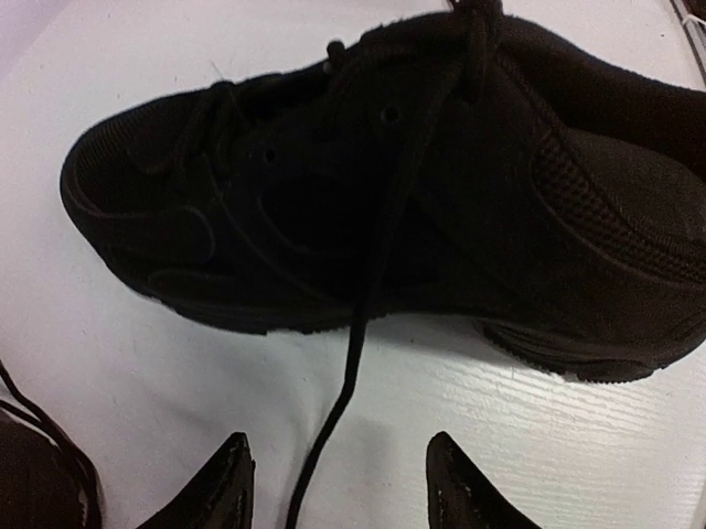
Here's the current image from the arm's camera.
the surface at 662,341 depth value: 77mm
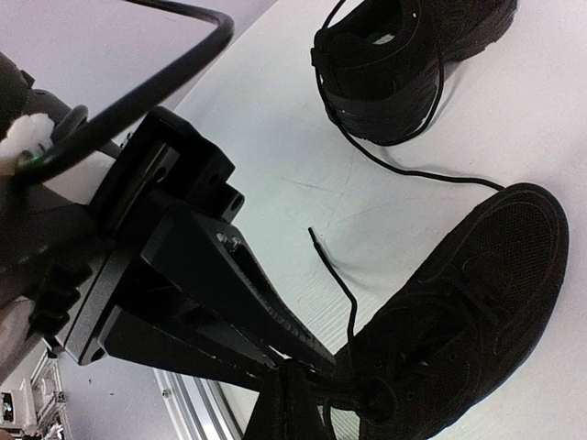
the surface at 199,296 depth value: 93mm
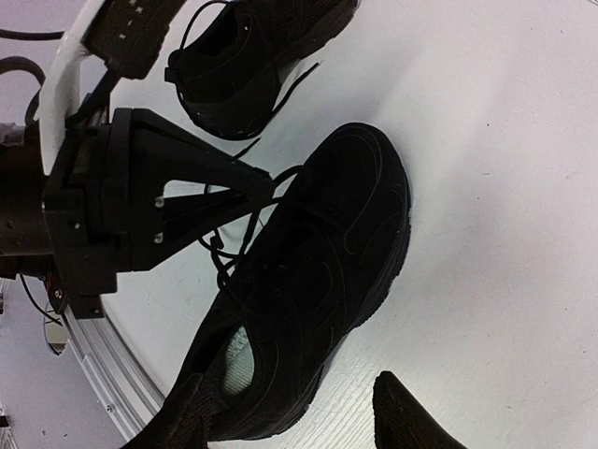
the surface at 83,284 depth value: 102mm
